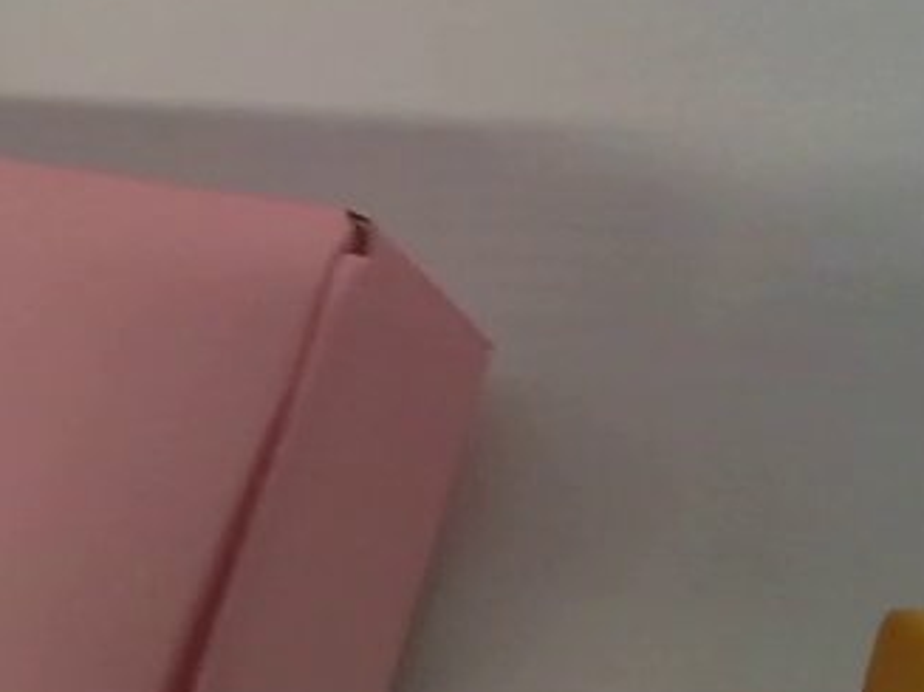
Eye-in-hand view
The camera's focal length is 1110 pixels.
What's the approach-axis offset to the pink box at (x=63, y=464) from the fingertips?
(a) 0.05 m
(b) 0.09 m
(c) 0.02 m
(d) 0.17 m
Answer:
(a)
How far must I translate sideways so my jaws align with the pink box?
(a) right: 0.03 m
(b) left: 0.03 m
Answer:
(b)
